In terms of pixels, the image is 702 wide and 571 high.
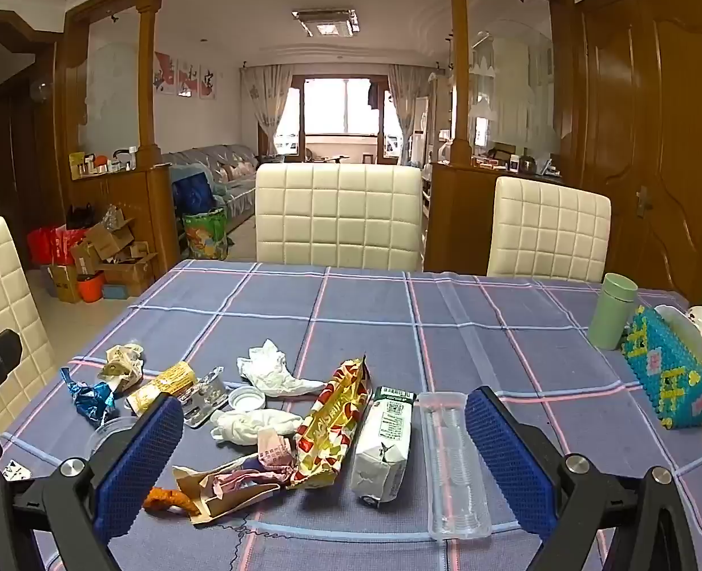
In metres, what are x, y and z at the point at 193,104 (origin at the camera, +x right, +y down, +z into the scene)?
(-1.986, -2.367, 3.768)

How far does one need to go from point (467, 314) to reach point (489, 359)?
0.122 m

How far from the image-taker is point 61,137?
1.788 metres

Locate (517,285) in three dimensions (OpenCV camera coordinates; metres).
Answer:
(0.349, -0.001, 0.676)

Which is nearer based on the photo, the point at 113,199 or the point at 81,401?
the point at 81,401

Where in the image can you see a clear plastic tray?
[453,467]

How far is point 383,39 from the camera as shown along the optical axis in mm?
3900

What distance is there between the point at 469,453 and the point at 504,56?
2.863m

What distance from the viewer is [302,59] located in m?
4.808

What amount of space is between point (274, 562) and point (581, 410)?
378mm

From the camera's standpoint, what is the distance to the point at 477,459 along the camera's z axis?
29.7cm

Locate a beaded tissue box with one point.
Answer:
[674, 370]

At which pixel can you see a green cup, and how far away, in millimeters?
(612, 312), 442 millimeters

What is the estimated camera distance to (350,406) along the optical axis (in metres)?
0.338

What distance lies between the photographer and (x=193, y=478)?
0.235 m

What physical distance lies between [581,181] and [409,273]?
1792 mm

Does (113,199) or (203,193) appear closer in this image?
(113,199)

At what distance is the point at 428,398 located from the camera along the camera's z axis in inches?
14.80

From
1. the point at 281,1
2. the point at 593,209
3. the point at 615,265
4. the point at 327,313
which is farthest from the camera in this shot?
the point at 281,1

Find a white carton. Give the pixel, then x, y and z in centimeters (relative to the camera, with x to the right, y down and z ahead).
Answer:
(383, 447), at (2.6, 11.8, 23.8)

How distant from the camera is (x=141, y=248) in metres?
2.133
